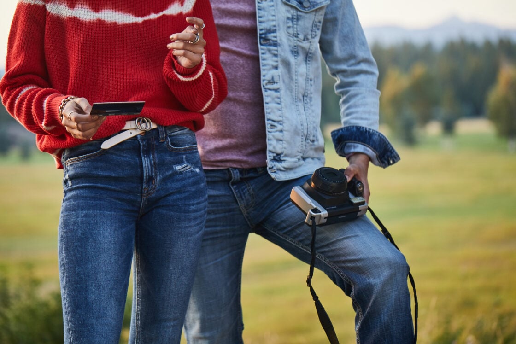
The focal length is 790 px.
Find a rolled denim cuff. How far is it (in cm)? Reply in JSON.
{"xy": [365, 144], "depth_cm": 174.6}
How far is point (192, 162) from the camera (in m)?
1.518
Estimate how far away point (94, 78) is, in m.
1.454
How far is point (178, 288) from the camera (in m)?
1.489
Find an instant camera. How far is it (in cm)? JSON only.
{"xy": [330, 197], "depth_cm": 157.7}
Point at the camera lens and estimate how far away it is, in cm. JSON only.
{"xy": [329, 181], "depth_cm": 158.4}
